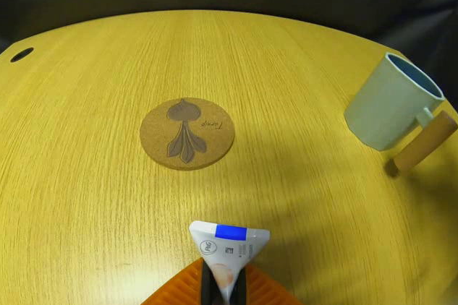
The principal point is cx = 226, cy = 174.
Give the cup's coordinates in the camera frame, in metres, with axes x forward, y left, z up.
[0.160, -0.155, 0.077]

Roughly where is the white toothpaste tube relative to the camera, in metres? Use x forward, y left, z up for the axes and give x, y, z.
[0.121, -0.001, -0.044]

